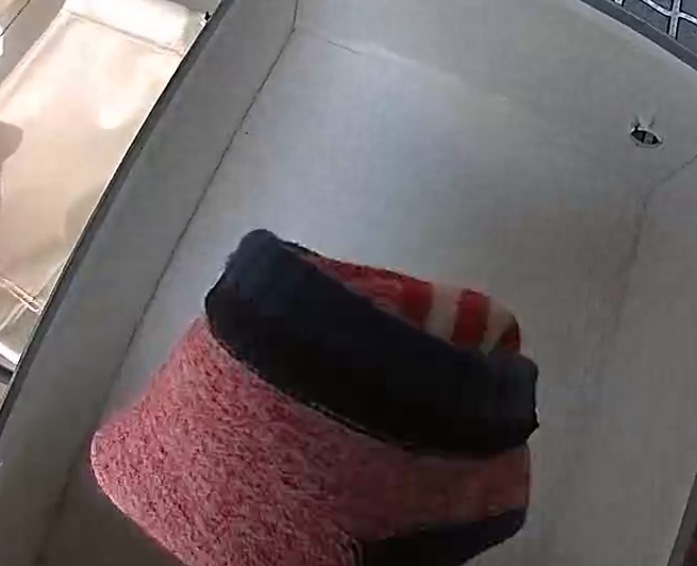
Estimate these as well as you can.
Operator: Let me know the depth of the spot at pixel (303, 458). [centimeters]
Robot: ~8 cm.
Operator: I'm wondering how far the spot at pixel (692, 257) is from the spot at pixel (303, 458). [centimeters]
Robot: ~23 cm.
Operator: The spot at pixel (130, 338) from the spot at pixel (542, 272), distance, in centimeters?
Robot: ~19 cm.
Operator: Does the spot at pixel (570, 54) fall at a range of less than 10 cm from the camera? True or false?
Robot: False.
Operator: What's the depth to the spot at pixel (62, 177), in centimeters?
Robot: ~62 cm.
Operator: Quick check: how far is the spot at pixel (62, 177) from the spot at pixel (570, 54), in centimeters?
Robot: ~53 cm.
